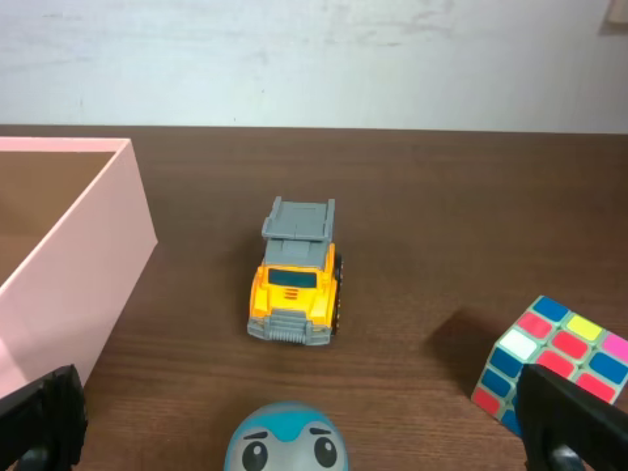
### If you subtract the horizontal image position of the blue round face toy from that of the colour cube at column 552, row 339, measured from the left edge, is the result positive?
Yes

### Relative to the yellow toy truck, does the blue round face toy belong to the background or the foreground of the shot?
The foreground

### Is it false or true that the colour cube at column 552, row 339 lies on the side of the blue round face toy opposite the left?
True

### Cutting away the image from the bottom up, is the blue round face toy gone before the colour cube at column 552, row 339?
Yes

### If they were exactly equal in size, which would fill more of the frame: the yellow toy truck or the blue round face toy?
The blue round face toy

